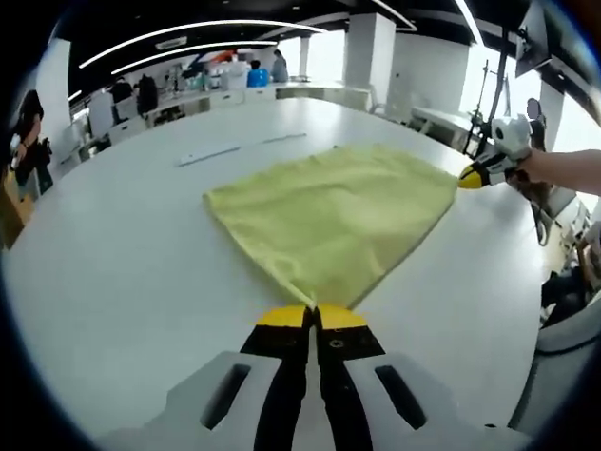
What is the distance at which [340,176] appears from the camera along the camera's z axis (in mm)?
264

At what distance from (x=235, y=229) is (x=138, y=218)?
15.6 centimetres

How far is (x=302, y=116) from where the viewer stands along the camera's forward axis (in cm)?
57.4

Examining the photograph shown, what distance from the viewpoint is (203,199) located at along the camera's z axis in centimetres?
23.8

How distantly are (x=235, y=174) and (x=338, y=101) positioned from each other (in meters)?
3.12

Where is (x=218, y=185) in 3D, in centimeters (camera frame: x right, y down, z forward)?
(-11.5, -5.6, 26.2)

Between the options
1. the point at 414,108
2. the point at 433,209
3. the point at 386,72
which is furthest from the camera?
the point at 386,72

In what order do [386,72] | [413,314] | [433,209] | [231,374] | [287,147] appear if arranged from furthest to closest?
1. [386,72]
2. [287,147]
3. [433,209]
4. [413,314]
5. [231,374]

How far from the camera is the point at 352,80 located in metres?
3.28

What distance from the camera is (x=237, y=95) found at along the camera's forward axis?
1831mm

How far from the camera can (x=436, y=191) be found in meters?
0.26

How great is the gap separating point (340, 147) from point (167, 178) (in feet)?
1.06

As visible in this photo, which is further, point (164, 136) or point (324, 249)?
point (164, 136)

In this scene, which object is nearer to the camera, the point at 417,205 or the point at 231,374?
the point at 231,374

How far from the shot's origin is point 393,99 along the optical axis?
364.0 cm

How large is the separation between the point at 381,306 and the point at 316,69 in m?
5.91

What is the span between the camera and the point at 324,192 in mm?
236

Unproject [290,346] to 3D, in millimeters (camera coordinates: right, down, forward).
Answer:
(-5, 50, 73)

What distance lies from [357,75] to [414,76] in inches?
52.85

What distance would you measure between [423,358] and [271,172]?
0.28m

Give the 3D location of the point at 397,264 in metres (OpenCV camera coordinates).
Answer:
(0.088, 0.037, 0.168)

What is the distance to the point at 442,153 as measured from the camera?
432mm

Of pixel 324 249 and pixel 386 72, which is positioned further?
pixel 386 72
